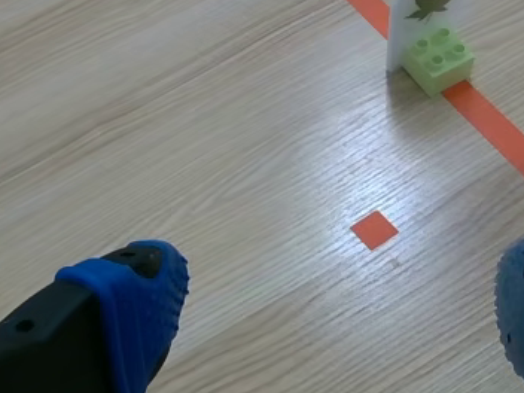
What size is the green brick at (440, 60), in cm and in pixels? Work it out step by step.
True size ≈ 3.6 cm
Endpoints: (416, 80), (462, 43)
Size in the image = sqrt((462 - 416)^2 + (80 - 43)^2) = 59 px
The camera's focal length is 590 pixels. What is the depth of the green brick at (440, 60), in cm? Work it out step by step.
Distance = focal length * true size / size in the image = 590 * 3.6 / 59 = 36.0 cm
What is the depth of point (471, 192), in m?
0.340
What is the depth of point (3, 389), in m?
0.079
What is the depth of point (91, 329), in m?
0.100
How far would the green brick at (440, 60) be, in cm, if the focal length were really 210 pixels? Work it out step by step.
Distance = focal length * true size / size in the image = 210 * 3.6 / 59 = 12.8 cm
